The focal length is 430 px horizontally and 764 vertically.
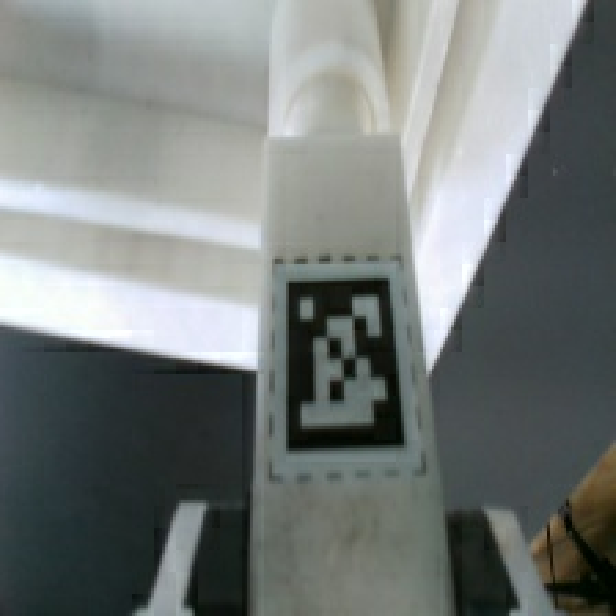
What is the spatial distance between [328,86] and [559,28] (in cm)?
5.3

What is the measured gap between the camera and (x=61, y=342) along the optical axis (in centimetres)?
18.9

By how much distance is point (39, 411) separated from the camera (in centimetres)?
21.1

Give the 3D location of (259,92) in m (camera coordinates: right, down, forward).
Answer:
(-0.016, -0.037, 0.134)

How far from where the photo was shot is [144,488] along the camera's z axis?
9.72 inches

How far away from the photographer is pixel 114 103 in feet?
0.442

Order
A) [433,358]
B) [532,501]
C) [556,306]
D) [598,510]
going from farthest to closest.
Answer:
1. [598,510]
2. [532,501]
3. [556,306]
4. [433,358]

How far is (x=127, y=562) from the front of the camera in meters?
0.289

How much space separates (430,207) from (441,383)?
0.101m

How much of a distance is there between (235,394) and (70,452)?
0.304 ft

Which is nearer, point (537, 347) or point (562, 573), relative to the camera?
point (537, 347)

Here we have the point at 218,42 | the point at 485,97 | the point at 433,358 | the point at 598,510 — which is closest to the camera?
the point at 485,97

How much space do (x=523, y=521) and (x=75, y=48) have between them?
284 mm

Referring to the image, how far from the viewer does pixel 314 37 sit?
101mm

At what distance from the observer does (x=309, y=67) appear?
0.097 metres

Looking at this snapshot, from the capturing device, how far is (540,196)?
163 mm

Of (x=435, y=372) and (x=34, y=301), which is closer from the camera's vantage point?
(x=34, y=301)

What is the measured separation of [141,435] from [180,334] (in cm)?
9.9

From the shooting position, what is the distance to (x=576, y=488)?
264 mm

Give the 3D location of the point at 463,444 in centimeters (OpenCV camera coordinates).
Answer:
(8.2, 4.3, 23.7)

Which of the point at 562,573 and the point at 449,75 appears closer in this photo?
the point at 449,75

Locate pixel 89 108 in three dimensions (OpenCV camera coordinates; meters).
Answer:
(-0.068, -0.033, 0.132)

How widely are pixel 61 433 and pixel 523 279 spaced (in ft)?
0.727
